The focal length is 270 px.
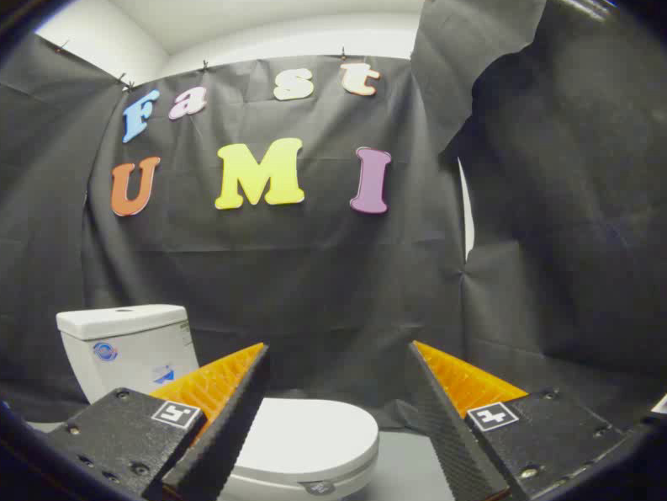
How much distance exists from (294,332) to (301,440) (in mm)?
571

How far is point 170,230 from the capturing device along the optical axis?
3.249 feet

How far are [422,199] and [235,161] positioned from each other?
78.9cm

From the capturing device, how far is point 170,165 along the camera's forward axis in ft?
3.339

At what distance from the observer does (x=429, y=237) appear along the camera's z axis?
3.148 ft

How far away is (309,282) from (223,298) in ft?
1.151

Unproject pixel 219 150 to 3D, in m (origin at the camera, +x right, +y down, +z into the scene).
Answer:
(-0.500, -0.493, 1.031)

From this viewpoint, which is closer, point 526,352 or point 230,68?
point 526,352

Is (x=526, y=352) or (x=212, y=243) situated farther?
(x=212, y=243)

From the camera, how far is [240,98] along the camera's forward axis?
106.6cm

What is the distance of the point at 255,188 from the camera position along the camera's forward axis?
101.8cm

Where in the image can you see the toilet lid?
(304, 439)

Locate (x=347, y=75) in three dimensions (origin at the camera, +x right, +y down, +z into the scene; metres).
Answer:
(0.061, -1.016, 1.097)

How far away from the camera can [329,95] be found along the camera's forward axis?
1074 mm

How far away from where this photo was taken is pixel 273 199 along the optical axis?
3.328 feet

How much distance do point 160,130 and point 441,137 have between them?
4.401 feet

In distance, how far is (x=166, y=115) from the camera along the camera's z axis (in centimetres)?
104.7
